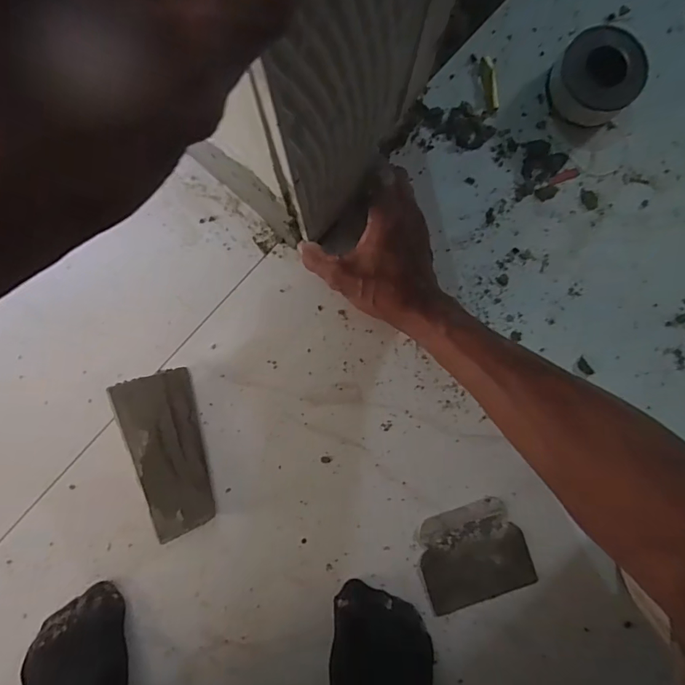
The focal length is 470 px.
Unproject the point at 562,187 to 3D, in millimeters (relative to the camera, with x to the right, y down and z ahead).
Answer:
(232, -163, 494)

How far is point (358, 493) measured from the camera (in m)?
0.486

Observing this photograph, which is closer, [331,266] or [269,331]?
[331,266]

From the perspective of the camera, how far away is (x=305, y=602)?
47.6 centimetres

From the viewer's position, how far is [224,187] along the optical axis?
19.26 inches

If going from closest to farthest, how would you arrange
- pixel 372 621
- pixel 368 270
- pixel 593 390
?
pixel 593 390 < pixel 368 270 < pixel 372 621

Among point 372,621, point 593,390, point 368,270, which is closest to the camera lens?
point 593,390

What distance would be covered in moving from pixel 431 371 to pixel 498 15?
1.287 ft

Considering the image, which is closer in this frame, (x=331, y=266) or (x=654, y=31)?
(x=331, y=266)

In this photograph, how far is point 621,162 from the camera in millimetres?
500

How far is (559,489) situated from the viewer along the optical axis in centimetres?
32.5

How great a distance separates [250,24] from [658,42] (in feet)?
1.904

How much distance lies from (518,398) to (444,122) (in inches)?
12.50

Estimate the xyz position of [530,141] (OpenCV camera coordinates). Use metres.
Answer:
(0.199, -0.213, 0.493)

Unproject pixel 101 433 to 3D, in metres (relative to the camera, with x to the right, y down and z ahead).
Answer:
(-0.248, 0.093, 0.479)

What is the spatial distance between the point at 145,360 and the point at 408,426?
0.281 meters

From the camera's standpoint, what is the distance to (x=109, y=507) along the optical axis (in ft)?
1.560

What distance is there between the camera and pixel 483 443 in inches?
19.21

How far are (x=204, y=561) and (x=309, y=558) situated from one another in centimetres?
10.8

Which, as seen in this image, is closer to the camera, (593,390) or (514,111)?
(593,390)

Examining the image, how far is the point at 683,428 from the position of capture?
0.481 meters

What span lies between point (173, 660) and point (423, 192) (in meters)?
0.549

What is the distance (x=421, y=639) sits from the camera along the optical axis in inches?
18.58
